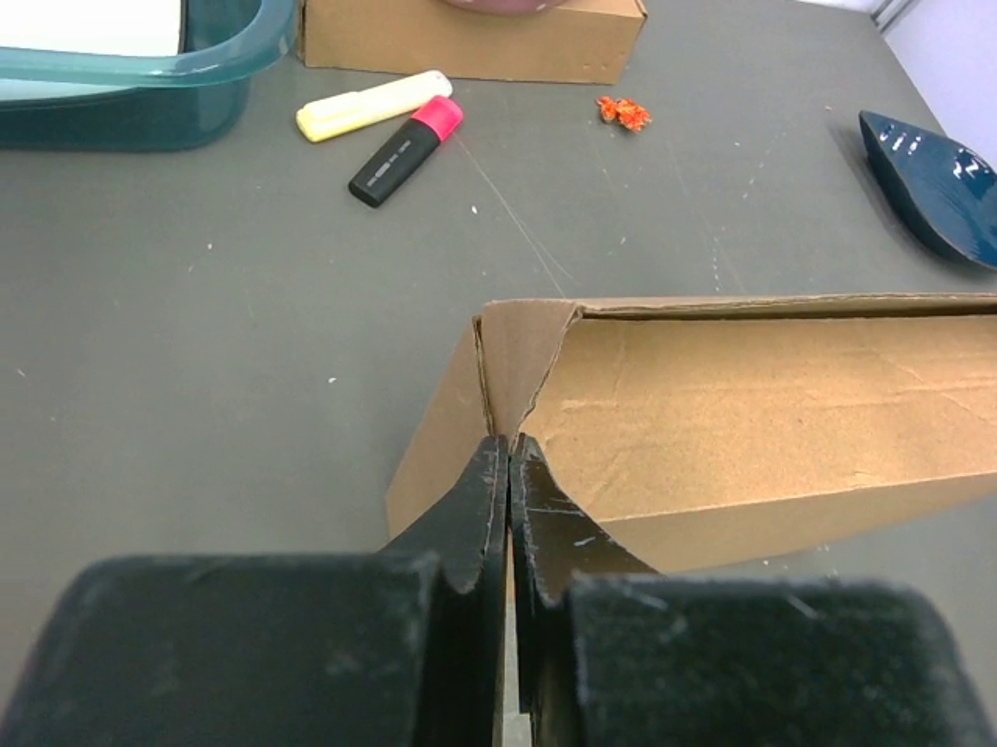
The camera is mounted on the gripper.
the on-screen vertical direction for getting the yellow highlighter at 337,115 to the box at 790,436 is down
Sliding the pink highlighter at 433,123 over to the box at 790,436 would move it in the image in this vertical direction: down.
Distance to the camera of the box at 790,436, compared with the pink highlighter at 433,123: closer.
